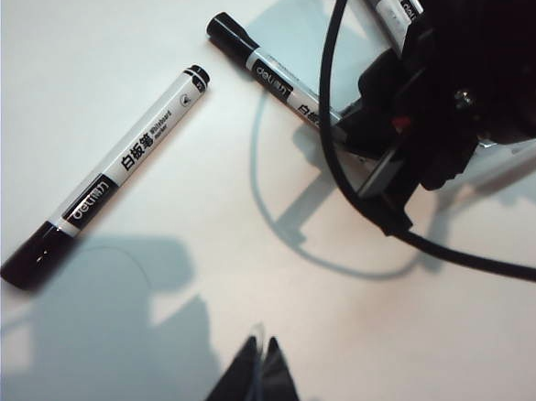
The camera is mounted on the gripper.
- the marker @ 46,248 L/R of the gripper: left
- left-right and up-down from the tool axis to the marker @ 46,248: left 4.4 in, down 1.6 in
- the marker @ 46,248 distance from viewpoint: 7.8 in
